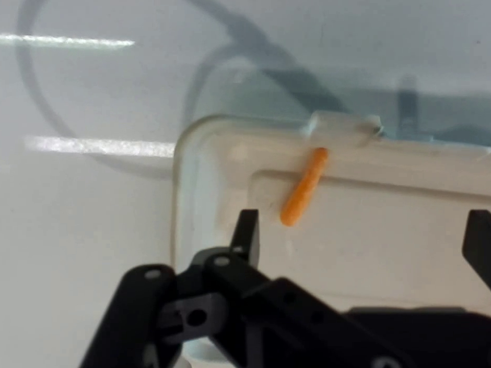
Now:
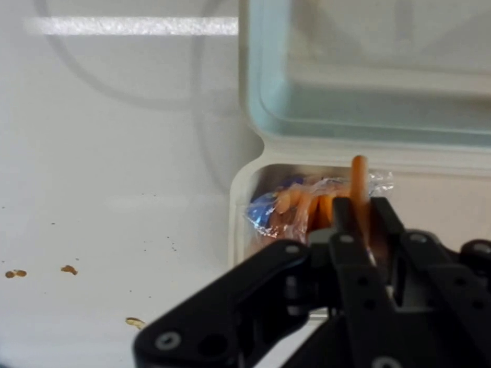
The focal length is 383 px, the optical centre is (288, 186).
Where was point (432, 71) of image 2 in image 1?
[348, 296]
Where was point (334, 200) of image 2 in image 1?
on the gripper
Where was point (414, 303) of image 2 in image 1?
on the gripper
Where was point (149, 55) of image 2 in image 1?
[97, 272]
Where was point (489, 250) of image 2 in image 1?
on the gripper
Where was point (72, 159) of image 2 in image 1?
[17, 348]
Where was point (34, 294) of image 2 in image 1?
out of view
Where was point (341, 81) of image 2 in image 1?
hidden
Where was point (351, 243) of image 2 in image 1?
on the gripper
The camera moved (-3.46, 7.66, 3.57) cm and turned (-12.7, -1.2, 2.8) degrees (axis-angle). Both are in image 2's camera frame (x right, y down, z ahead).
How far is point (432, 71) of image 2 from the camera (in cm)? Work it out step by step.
Match in image 1: (348, 296)
Lens distortion: small
Without the rotation = (348, 296) rotated by (12.7, 1.2, -2.8) degrees = (357, 205)
Shift in y = 205 - 71 = 134 px
Pixels from centre = 205 - 186 = 19 px
Depth = (focal length * move down - pixels from centre * move ahead) / shift = (383 * 7.66 - 19 * 3.57) / 134 = (2933.78 - 67.83) / 134 = 2865.95 / 134 = 21.4 cm
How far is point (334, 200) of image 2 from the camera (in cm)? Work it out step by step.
Match in image 1: it moves with the camera, so can't triangulate
Depth: about 16.3 cm
